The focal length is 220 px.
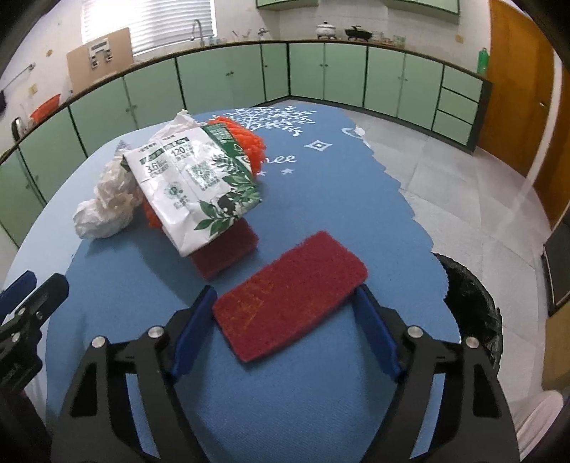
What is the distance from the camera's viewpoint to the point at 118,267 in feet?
0.451

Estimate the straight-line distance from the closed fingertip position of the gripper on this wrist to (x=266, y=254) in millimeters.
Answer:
31

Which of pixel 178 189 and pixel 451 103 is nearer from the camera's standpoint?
pixel 178 189

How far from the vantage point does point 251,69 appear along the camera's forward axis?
1.640 meters

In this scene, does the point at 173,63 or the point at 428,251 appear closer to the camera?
the point at 428,251

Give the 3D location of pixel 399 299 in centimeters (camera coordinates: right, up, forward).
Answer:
(7.0, -4.1, 11.8)

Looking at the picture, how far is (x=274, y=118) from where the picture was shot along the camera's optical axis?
0.327 metres

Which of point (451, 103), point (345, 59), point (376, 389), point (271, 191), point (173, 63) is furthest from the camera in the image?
point (345, 59)

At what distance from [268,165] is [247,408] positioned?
21.1 centimetres

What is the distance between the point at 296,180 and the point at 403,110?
6.735 feet

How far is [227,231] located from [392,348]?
0.369 feet

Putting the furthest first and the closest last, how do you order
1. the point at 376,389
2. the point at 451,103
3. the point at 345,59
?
1. the point at 345,59
2. the point at 451,103
3. the point at 376,389

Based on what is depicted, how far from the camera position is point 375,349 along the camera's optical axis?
7.8cm

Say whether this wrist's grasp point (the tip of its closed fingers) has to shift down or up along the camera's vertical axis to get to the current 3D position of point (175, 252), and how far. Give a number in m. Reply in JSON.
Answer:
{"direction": "up", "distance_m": 0.022}

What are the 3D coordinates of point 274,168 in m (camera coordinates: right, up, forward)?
(-0.012, 0.066, 0.216)

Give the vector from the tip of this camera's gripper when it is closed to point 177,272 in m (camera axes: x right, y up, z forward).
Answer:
(-0.076, 0.010, 0.006)

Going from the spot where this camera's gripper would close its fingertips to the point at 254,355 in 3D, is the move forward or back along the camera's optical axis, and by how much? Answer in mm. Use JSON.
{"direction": "back", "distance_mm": 38}

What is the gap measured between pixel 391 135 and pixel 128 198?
1.816 metres

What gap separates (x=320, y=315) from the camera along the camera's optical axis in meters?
0.102

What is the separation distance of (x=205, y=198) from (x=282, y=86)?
2.562 m

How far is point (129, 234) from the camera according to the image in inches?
6.35

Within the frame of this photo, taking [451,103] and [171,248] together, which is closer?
[171,248]

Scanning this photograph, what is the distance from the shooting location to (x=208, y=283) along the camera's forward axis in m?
0.130

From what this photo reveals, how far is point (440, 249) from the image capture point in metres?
0.743

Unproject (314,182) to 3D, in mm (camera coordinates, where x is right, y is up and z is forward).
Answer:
(26, 47, 198)

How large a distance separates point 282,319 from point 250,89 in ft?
7.345

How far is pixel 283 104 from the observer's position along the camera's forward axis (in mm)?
2048
